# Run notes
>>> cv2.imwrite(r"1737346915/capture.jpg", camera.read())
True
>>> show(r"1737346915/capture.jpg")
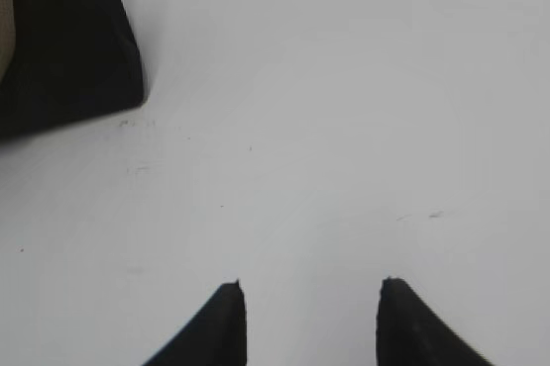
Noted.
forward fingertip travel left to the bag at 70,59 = 31.3 centimetres
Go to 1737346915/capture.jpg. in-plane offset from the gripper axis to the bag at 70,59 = left 18.8 centimetres, up 2.8 centimetres
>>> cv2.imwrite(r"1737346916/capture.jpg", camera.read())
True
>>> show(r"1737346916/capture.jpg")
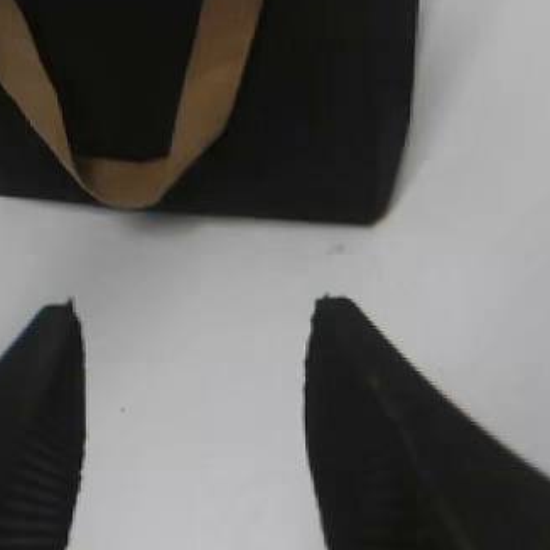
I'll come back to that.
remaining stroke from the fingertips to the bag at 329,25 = 24.6 centimetres
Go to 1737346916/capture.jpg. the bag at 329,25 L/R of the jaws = right
